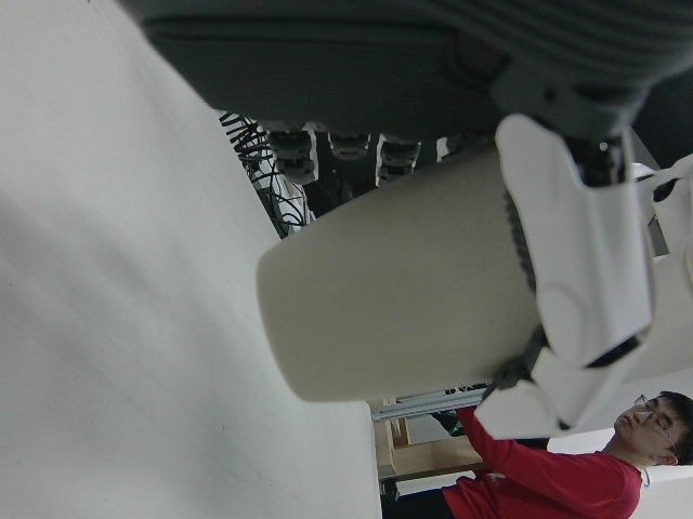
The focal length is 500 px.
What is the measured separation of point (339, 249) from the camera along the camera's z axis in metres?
0.12

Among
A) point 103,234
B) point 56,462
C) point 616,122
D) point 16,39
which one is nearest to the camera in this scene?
point 616,122

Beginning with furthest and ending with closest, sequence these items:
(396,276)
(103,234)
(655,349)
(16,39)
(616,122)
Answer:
(103,234)
(16,39)
(655,349)
(396,276)
(616,122)

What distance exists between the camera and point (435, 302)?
11.5cm

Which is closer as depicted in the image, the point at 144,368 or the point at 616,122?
the point at 616,122

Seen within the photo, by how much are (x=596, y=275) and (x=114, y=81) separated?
1.354 ft

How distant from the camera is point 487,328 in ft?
0.37

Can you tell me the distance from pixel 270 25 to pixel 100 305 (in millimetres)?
297

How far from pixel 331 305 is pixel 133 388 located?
0.27 meters

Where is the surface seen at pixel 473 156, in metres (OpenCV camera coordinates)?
(0.030, -0.024, 0.118)

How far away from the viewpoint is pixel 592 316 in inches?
3.26

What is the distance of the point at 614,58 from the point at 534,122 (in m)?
0.02

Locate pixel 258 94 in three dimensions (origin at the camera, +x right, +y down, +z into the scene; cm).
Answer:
(-1.5, -2.8, 8.5)

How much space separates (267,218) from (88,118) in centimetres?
41.0

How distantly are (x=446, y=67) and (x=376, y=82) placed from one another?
0.01m

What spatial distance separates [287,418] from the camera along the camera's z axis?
65.1 cm

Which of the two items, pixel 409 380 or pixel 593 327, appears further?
pixel 409 380

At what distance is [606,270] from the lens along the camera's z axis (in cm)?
8.0

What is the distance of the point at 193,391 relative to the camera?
41.9 cm

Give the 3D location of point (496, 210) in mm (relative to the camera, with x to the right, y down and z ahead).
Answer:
(32, -10, 109)

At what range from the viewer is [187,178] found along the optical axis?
49.8cm

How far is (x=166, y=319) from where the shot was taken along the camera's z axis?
1.310ft
